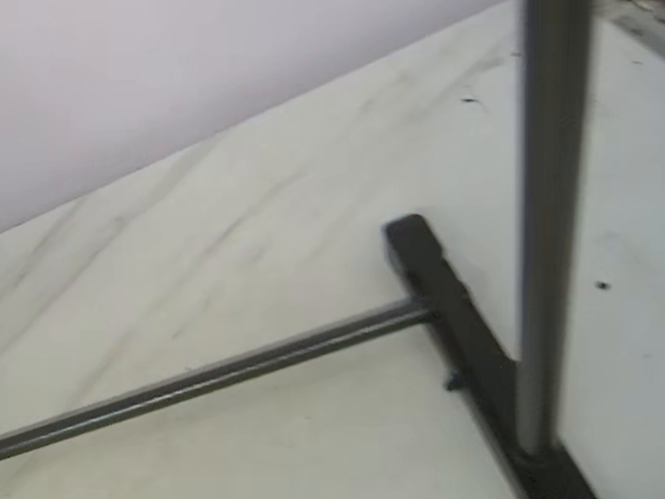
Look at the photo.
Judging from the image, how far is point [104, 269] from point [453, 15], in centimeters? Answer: Just about 37.2 cm.
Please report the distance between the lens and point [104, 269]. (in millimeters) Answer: 504 mm from the camera.
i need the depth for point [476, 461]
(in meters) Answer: Looks like 0.382 m.
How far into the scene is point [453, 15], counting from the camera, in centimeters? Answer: I'd estimate 63.1 cm.
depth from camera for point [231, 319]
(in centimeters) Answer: 45.7 cm.
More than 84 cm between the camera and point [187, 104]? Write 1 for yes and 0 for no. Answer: 0
